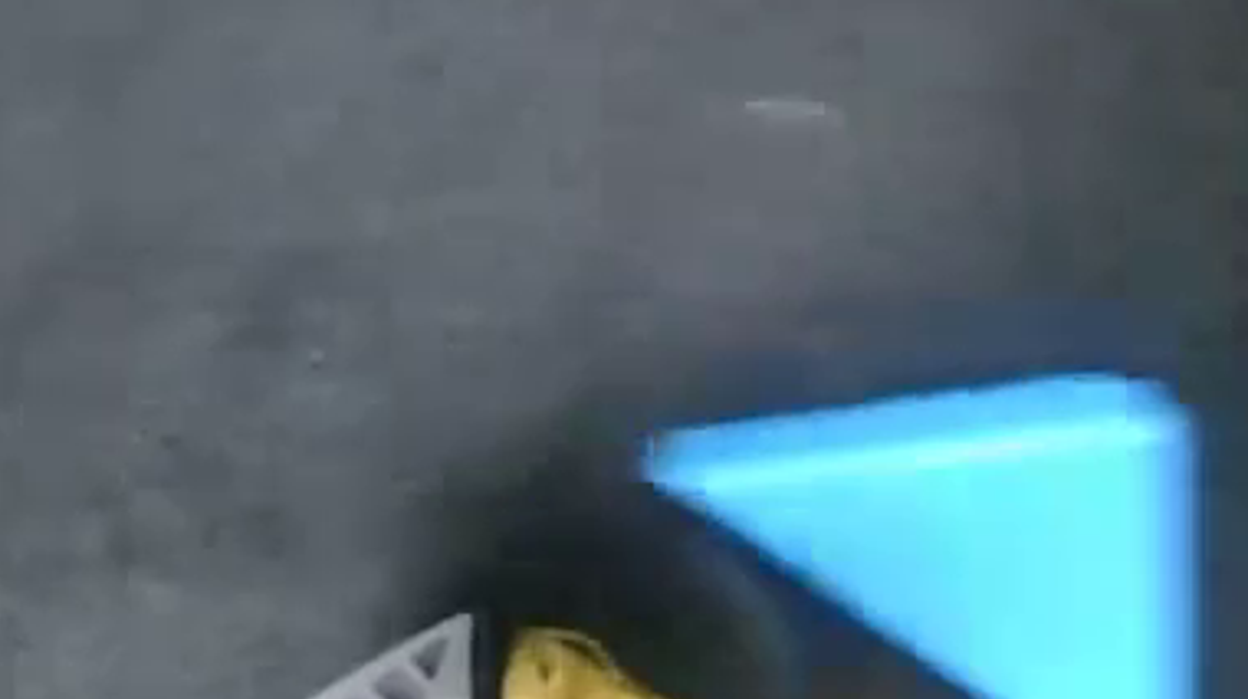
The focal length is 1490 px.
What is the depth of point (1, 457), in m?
0.124
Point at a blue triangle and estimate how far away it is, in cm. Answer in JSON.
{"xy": [996, 549], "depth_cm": 12.3}
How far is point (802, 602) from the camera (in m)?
0.126
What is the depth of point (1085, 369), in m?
0.117
